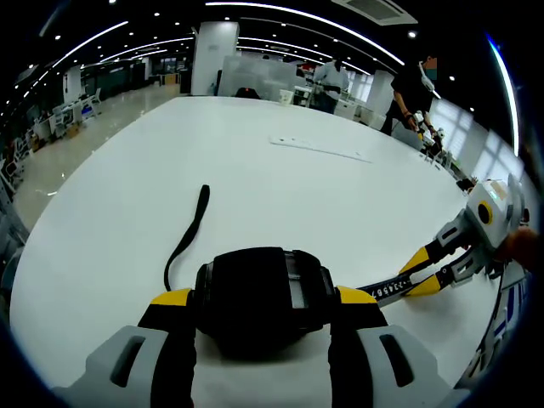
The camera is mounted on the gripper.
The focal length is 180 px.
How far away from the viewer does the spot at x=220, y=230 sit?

The distance from the camera to the spot at x=220, y=230 is 20.2 cm.

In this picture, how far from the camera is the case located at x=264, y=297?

The camera's distance to the case located at x=264, y=297 comes out to 7.3 cm.

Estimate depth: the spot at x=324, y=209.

The spot at x=324, y=209 appears at a camera distance of 26.1 cm.

